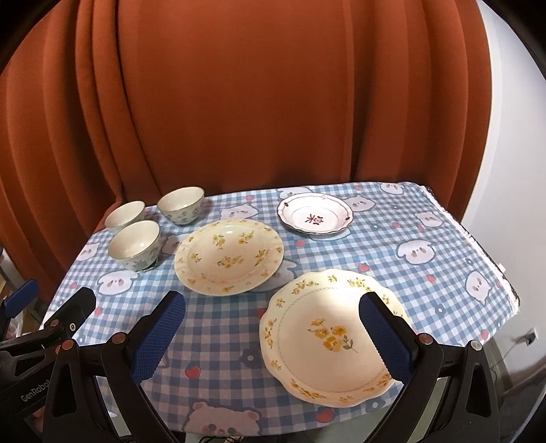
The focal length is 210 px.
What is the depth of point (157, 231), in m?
0.382
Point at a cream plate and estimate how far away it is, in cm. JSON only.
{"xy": [311, 213], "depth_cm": 51.7}
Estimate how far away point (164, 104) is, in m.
0.418
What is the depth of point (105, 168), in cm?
45.0
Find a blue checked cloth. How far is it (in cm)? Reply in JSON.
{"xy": [211, 385], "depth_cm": 21.9}
